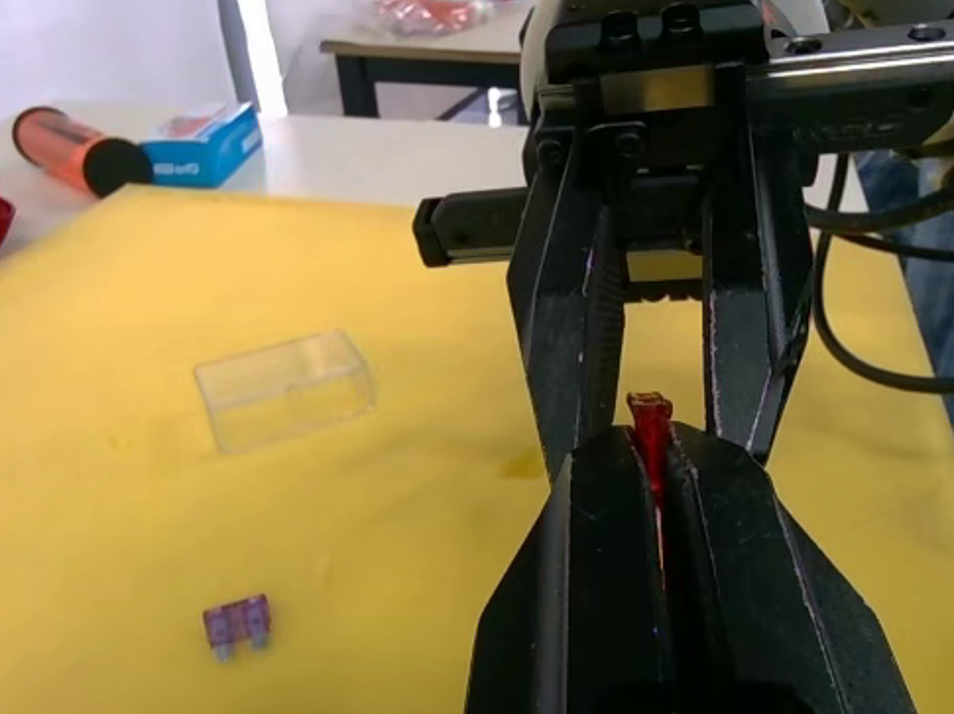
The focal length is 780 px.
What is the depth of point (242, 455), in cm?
30.3
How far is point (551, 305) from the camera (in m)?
0.121
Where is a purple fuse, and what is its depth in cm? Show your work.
Pixel: (235, 624)
Endpoints: (207, 637), (269, 620)
Apparent size = sqrt((269 - 207)^2 + (637 - 620)^2) = 64 px
Real size: about 1.8 cm
Distance from the camera = focal length * real size / apparent size = 780 * 1.8 / 64 = 21.9 cm
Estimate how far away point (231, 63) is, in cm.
119.7
